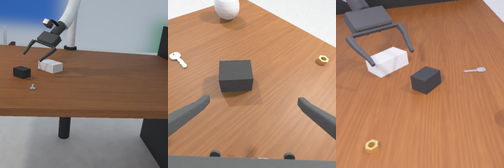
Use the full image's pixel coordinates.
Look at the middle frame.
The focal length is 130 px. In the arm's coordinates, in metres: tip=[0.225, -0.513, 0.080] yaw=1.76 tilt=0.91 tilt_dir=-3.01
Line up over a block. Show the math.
Block: at (235, 75)
Going straight down, the gripper lands at: (250, 119)
Gap right in the image ≈ -0.027 m
Gap up in the image ≈ 0.058 m
Image right, in the arm's axes = (cos(yaw), sin(yaw)) = (cos(1.76), sin(1.76)) = (-0.188, 0.982)
Image up, in the arm's axes = (-sin(yaw), cos(yaw)) = (-0.982, -0.188)
Move = gap right · image right + gap up · image up = -0.027 · (-0.188, 0.982) + 0.058 · (-0.982, -0.188) = (-0.052, -0.037) m
Target = tip + move = (0.225, -0.513) + (-0.052, -0.037) = (0.173, -0.550) m
Distance to move = √((-0.052)² + (-0.037)²) = 0.064 m
Lined up already (within 0.02 m)? 0.064 ≥ 0.02, so no
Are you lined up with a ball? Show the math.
Ball: at (226, 8)
Going straight down, the gripper lands at: (250, 119)
Gap right in the image ≈ -0.069 m
Gap up in the image ≈ 0.266 m
Image right, in the arm's axes = (cos(yaw), sin(yaw)) = (cos(1.76), sin(1.76)) = (-0.188, 0.982)
Image up, in the arm's axes = (-sin(yaw), cos(yaw)) = (-0.982, -0.188)
Move = gap right · image right + gap up · image up = -0.069 · (-0.188, 0.982) + 0.266 · (-0.982, -0.188) = (-0.248, -0.118) m
Target = tip + move = (0.225, -0.513) + (-0.248, -0.118) = (-0.023, -0.631) m
Distance to move = √((-0.248)² + (-0.118)²) = 0.275 m
Lined up (within 0.02 m)? 0.275 ≥ 0.02, so no
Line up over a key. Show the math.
Key: at (177, 57)
Going straight down, the gripper lands at: (250, 119)
Gap right in the image ≈ -0.152 m
Gap up in the image ≈ 0.122 m
Image right, in the arm's axes = (cos(yaw), sin(yaw)) = (cos(1.76), sin(1.76)) = (-0.188, 0.982)
Image up, in the arm's axes = (-sin(yaw), cos(yaw)) = (-0.982, -0.188)
Move = gap right · image right + gap up · image up = -0.152 · (-0.188, 0.982) + 0.122 · (-0.982, -0.188) = (-0.091, -0.172) m
Target = tip + move = (0.225, -0.513) + (-0.091, -0.172) = (0.134, -0.685) m
Distance to move = √((-0.091)² + (-0.172)²) = 0.195 m
Lined up already (within 0.02 m)? 0.195 ≥ 0.02, so no
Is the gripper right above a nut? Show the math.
Nut: at (323, 58)
Going straight down, the gripper lands at: (250, 119)
Gap right in the image ≈ 0.162 m
Gap up in the image ≈ 0.148 m
Image right, in the arm's axes = (cos(yaw), sin(yaw)) = (cos(1.76), sin(1.76)) = (-0.188, 0.982)
Image up, in the arm's axes = (-sin(yaw), cos(yaw)) = (-0.982, -0.188)
Move = gap right · image right + gap up · image up = 0.162 · (-0.188, 0.982) + 0.148 · (-0.982, -0.188) = (-0.176, 0.131) m
Target = tip + move = (0.225, -0.513) + (-0.176, 0.131) = (0.049, -0.382) m
Distance to move = √((-0.176)² + 0.131²) = 0.219 m
Lined up (within 0.02 m)? 0.219 ≥ 0.02, so no
